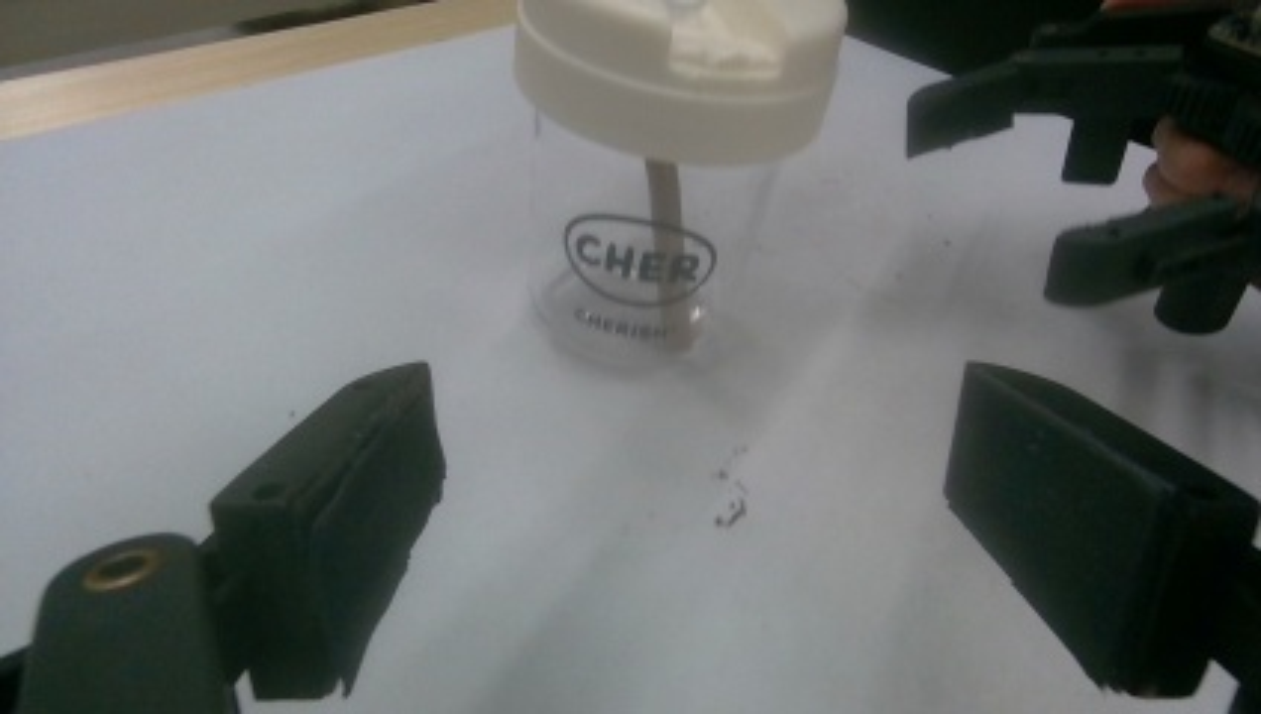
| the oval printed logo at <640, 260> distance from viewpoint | 17.9 cm. |
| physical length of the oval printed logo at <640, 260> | 4.1 cm. |
